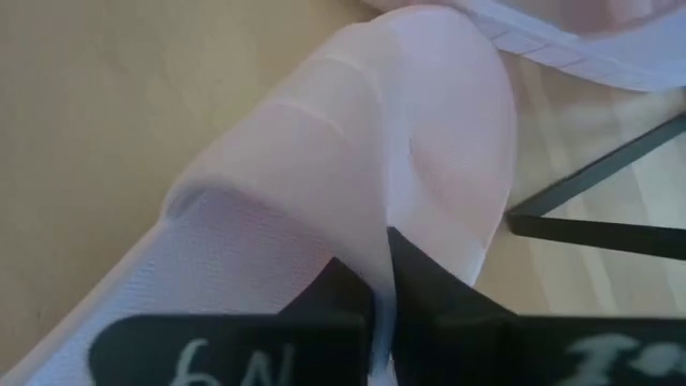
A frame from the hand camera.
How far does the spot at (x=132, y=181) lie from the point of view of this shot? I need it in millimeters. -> about 115 mm
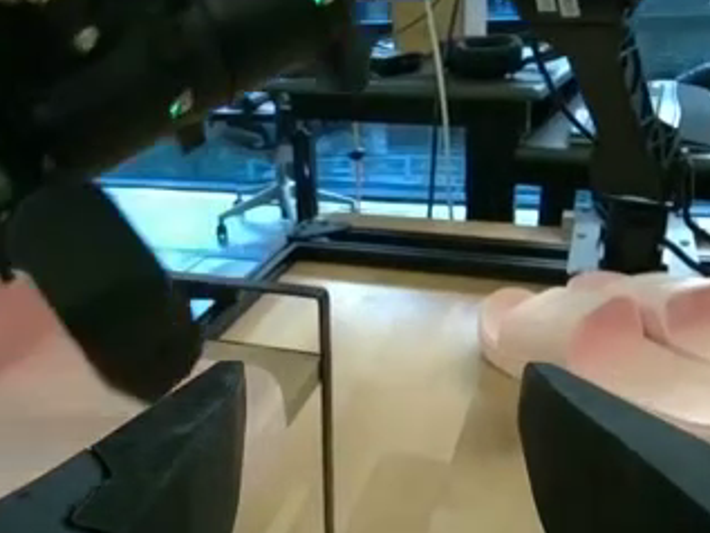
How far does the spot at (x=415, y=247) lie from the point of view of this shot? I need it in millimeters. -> about 829 mm
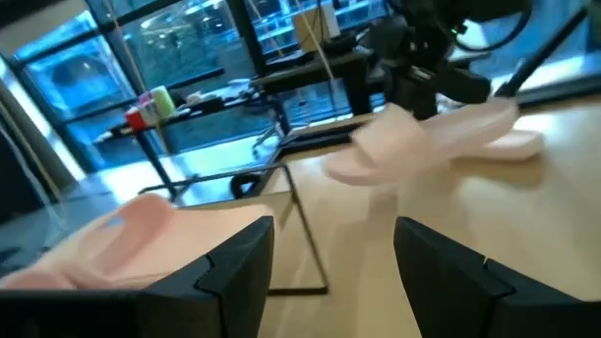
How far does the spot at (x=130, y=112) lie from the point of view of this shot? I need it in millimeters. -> about 2331 mm
